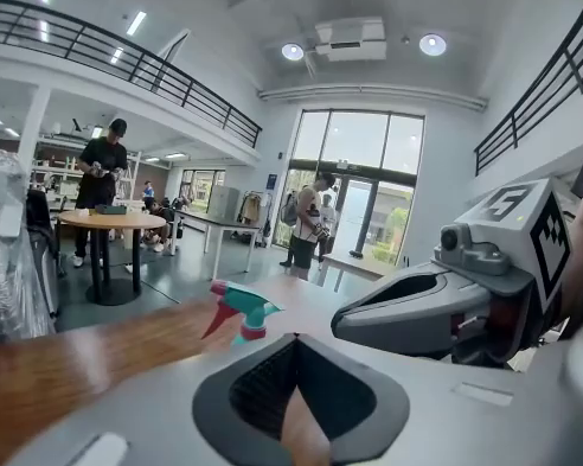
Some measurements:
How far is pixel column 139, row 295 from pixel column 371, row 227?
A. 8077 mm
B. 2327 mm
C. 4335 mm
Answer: C
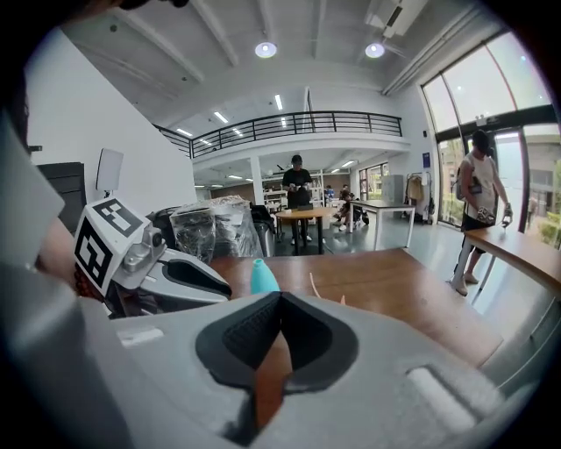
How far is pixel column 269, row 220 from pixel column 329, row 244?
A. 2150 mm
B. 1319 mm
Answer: B
